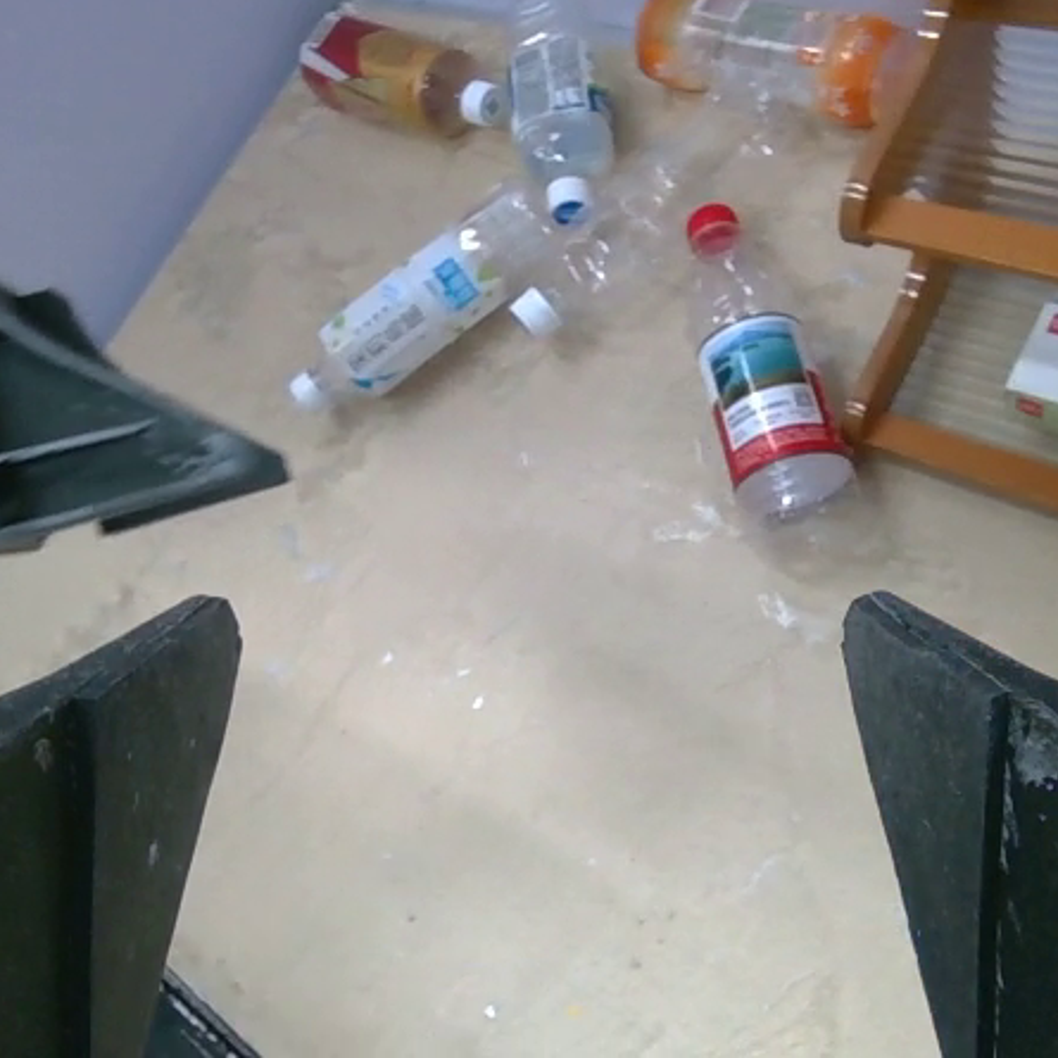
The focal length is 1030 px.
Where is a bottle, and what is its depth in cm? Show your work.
Pixel: (400, 82)
Edge pixels: (387, 124), (416, 36)
Span in pixels = sqrt((416 - 387)^2 + (124 - 36)^2) = 93 px
Actual span: about 6.7 cm
Distance = focal length * actual span / span in pixels = 1030 * 6.7 / 93 = 74.2 cm
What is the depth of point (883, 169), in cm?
44.1
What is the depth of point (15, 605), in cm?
80.1
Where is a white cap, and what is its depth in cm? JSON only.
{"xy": [533, 310], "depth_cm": 64.4}
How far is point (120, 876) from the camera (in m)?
0.11
